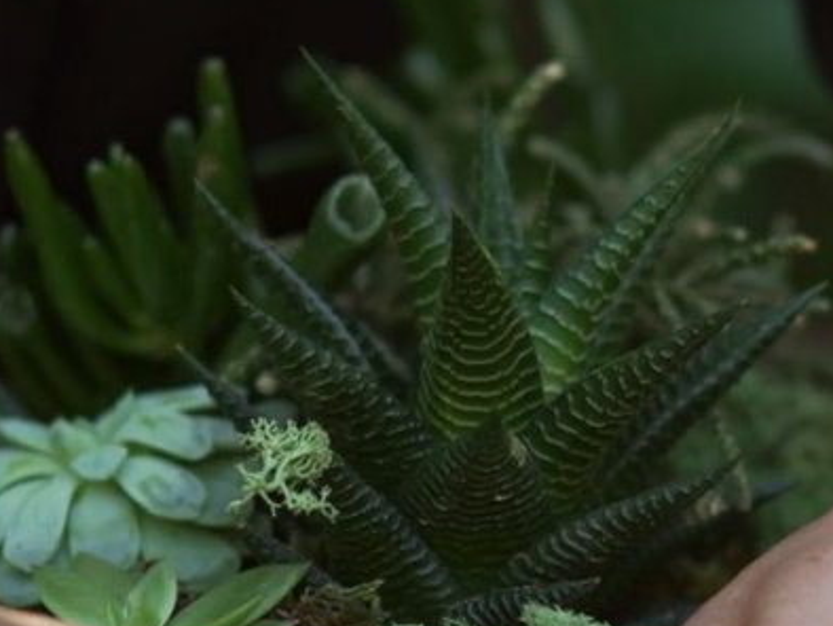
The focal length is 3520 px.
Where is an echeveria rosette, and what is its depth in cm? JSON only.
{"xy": [89, 502], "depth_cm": 83.9}
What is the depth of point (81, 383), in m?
0.947
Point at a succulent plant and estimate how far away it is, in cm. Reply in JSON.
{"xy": [497, 392], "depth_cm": 81.0}
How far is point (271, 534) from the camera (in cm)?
84.6
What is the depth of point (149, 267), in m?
0.911
